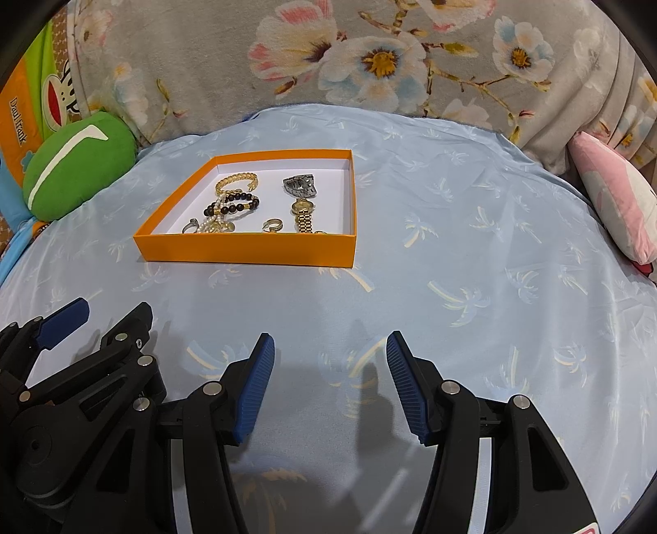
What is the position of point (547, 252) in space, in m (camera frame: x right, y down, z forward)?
(0.262, -0.029, 0.223)

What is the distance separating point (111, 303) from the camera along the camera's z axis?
0.546 feet

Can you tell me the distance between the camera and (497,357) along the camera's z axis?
0.451 feet

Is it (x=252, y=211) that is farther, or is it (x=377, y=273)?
(x=252, y=211)

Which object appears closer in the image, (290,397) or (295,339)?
(290,397)

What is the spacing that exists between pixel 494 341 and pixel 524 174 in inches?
17.86

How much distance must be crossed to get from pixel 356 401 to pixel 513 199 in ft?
1.22

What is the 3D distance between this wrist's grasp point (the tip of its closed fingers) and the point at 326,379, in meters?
0.02

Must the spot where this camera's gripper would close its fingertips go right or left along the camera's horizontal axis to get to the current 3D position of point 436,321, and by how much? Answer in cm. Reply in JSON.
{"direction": "right", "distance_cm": 7.2}

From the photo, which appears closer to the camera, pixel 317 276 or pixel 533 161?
pixel 317 276

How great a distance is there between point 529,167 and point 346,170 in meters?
0.44

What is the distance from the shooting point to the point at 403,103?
16.78 inches

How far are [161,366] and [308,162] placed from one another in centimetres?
30.7

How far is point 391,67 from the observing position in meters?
0.36

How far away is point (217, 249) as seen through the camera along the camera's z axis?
19.2cm

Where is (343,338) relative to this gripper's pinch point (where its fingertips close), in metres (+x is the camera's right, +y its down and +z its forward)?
(0.007, 0.002, 0.025)

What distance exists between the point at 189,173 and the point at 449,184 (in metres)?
0.40

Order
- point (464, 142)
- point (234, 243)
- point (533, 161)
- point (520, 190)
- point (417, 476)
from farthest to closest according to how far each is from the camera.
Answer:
1. point (533, 161)
2. point (464, 142)
3. point (520, 190)
4. point (234, 243)
5. point (417, 476)

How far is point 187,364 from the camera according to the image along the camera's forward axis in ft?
0.45

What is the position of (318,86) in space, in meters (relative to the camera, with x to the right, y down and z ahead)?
(-0.023, -0.385, 0.411)

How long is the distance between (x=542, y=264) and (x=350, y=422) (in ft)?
0.84

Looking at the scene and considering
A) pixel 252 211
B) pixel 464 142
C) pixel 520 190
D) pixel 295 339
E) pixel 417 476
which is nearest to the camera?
pixel 417 476

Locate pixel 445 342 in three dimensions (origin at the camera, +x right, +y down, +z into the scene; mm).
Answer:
(75, 43, 150)

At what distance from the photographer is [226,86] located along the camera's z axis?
39.3 centimetres

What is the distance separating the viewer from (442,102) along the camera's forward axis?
0.41 metres

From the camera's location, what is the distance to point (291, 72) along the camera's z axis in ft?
1.25

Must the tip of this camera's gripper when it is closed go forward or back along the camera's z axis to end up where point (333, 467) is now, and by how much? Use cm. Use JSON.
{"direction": "back", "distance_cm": 3.1}
